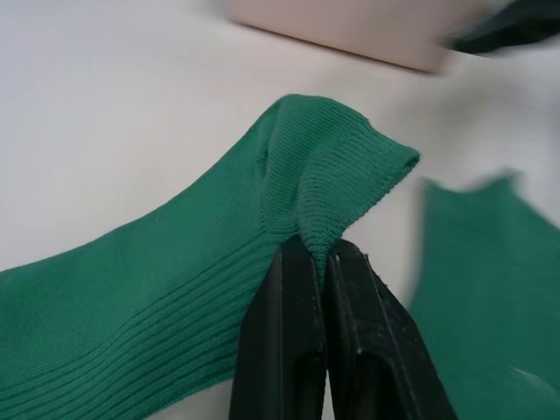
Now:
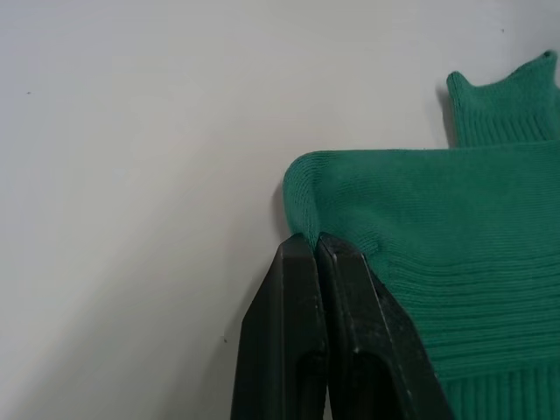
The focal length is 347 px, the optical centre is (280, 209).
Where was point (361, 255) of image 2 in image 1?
on the gripper
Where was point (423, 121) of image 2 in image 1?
[408, 201]
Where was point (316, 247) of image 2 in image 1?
on the gripper
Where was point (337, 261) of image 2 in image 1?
on the gripper
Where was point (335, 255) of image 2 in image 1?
on the gripper
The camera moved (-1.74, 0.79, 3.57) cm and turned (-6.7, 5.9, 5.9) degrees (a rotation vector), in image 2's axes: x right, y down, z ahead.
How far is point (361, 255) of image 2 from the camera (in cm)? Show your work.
Same point in image 1: it moves with the camera, so can't triangulate
Depth by eye ≈ 7.6 cm
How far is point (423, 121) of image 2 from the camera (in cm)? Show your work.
Same point in image 1: (408, 201)
Lens distortion: small
Without the rotation = (408, 201) rotated by (6.7, -5.9, -5.9) degrees = (366, 150)
Parallax in x = 366 - 423 = -57 px
Pixels from centre = 366 - 280 = 86 px
Depth = (focal length × move right - pixels from centre × move ahead) / parallax = (347 × (-1.74) - 86 × 3.57) / (-57) = (-603.78 - 307.02) / (-57) = -910.8 / (-57) = 16.0 cm
